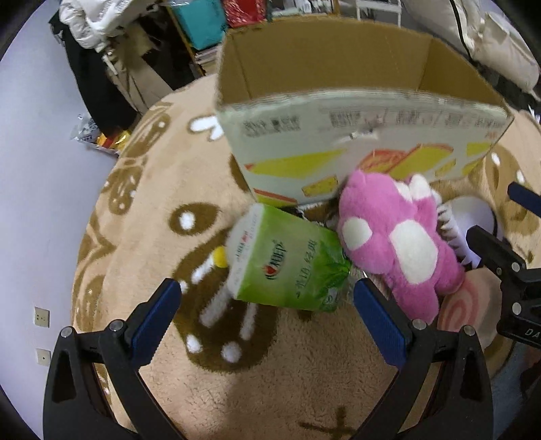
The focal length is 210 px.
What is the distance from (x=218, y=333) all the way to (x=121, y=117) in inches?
38.95

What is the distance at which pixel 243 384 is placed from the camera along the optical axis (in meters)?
0.130

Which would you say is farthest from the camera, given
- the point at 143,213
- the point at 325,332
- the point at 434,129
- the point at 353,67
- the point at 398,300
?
the point at 143,213

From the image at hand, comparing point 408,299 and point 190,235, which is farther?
point 190,235

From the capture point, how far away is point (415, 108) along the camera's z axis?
75mm

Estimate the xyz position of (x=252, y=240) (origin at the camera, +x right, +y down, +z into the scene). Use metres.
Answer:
(-0.008, 0.010, 0.107)

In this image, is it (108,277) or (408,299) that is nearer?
(408,299)

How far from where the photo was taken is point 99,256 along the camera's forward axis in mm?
220

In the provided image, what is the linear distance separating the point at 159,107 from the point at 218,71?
1.228 ft

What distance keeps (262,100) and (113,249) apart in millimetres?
260

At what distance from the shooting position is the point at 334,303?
125mm

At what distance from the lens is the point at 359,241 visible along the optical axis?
110 millimetres

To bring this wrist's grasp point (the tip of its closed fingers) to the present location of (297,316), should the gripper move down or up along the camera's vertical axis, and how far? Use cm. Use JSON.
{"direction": "down", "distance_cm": 3.9}

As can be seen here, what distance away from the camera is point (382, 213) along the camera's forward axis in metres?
0.108

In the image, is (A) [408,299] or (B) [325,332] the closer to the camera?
(A) [408,299]

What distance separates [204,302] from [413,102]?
0.198 m

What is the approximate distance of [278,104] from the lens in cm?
7.7

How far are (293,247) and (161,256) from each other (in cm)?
14.4

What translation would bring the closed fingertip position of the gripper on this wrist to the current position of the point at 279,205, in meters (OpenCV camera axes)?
(0.010, -0.048, 0.042)

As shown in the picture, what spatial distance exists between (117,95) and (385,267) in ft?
3.455

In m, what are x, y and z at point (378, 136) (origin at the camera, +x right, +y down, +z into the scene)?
(0.063, -0.047, 0.099)

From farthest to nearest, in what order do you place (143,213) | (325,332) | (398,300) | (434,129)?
(143,213), (325,332), (398,300), (434,129)

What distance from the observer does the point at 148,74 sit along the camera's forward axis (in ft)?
2.126

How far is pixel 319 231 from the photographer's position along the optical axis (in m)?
0.117

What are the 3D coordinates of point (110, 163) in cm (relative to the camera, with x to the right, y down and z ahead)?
(-88.3, -32.0, 89.6)

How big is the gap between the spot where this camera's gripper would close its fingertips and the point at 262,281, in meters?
0.028

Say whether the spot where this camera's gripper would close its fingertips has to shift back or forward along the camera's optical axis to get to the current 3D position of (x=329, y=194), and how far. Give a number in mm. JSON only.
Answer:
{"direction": "forward", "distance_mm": 33}
